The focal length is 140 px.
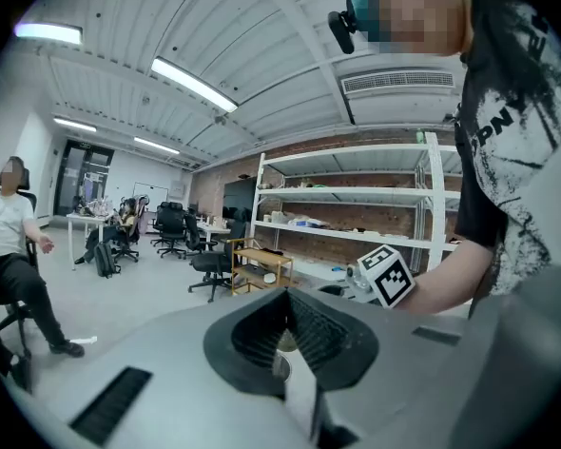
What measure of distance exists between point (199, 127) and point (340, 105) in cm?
293.7

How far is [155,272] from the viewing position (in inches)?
74.62

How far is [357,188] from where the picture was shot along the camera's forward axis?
3.911 feet

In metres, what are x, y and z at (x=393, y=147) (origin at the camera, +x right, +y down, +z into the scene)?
(1.014, -0.686, 0.990)

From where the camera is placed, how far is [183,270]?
7.386ft

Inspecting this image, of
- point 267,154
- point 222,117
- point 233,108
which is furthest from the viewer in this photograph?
point 267,154

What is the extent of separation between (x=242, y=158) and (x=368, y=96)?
114.94 inches

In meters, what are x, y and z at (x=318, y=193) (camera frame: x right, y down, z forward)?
(0.407, -0.335, 1.505)

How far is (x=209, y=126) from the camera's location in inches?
102.32

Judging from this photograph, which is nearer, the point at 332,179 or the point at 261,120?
the point at 332,179

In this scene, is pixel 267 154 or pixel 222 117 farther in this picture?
pixel 267 154

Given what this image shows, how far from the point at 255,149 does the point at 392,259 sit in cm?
327.6

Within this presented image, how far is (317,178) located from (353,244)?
111.1cm

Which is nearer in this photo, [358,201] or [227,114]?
[358,201]

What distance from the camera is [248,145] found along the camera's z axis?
3169 millimetres

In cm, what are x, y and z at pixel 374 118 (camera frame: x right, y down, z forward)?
(123.9, -140.6, 141.9)

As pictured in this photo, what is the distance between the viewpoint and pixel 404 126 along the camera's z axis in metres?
1.275

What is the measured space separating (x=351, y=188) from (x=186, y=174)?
577.0 centimetres

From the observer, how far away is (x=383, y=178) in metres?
1.559

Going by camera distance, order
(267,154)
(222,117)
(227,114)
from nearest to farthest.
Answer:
(222,117)
(227,114)
(267,154)

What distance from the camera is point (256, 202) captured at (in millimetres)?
1926

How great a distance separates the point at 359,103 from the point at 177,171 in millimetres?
5796

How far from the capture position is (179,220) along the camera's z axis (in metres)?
3.117
